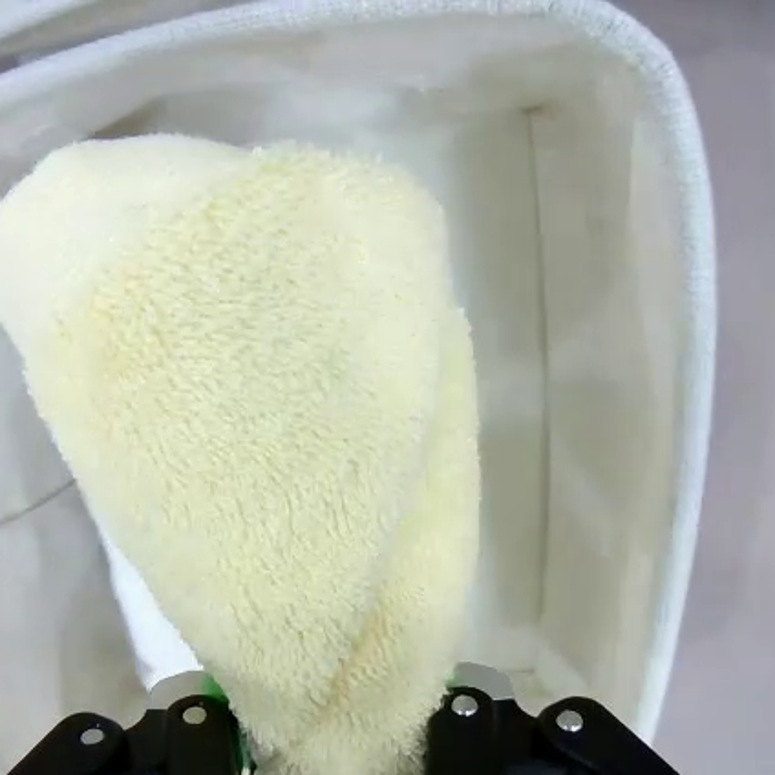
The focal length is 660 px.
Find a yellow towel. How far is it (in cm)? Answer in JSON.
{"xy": [249, 423], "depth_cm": 9.3}
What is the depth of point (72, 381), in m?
0.093
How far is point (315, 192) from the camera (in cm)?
8.9
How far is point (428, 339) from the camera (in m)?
0.096
